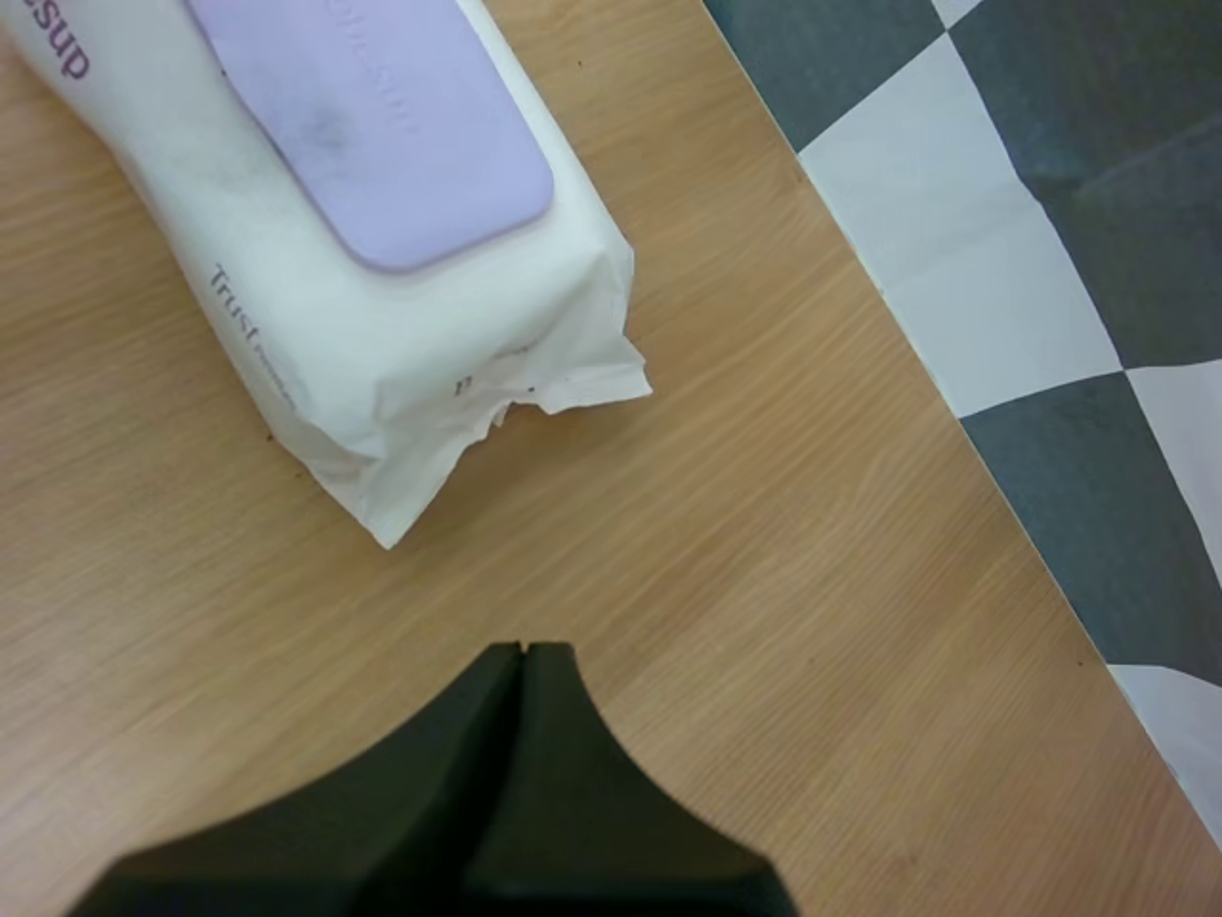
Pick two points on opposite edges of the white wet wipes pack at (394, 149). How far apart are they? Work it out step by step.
Real size ≈ 11.3 cm
Edge pixels: (192, 285), (519, 67)
Apparent size = √((519 − 192)² + (285 − 67)²) = 393 px
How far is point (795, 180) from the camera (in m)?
0.36
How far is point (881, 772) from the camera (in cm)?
31.7
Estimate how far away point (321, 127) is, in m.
0.18
